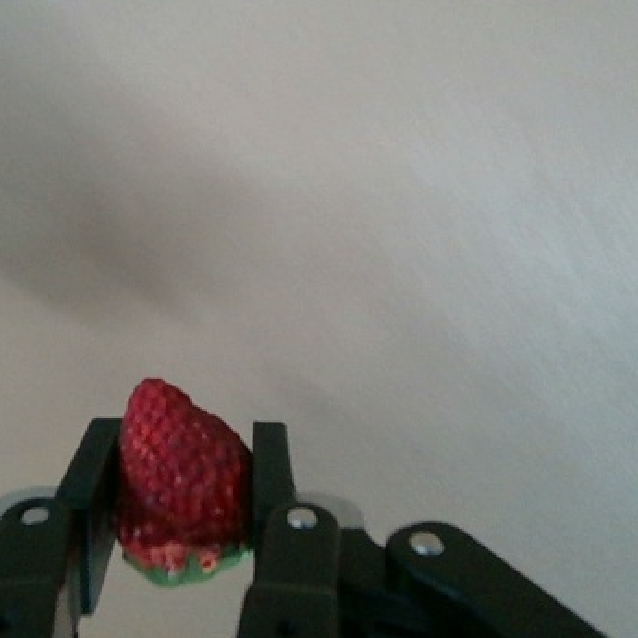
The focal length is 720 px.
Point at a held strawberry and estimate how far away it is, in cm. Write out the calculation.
Pixel: (184, 465)
Edge pixels: (182, 582), (187, 397)
Size in the image = √((187 − 182)² + (582 − 397)²) = 185 px
True size ≈ 3.4 cm
Depth = focal length × true size ÷ size in the image = 720 × 3.4 ÷ 185 = 13.2 cm
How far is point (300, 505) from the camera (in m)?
0.12
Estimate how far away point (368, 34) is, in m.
0.20
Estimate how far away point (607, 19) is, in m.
0.20
